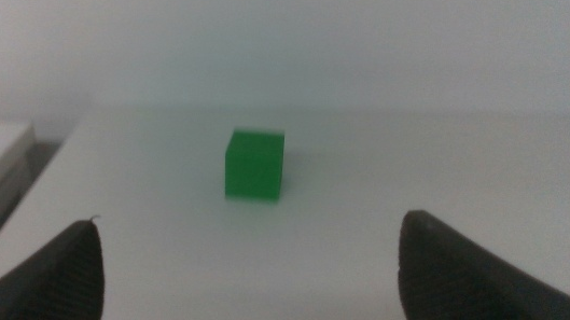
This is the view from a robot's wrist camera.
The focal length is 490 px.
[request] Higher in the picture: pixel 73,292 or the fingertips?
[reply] The fingertips.
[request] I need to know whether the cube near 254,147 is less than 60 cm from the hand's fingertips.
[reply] Yes.
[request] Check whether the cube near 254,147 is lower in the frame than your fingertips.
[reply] No.
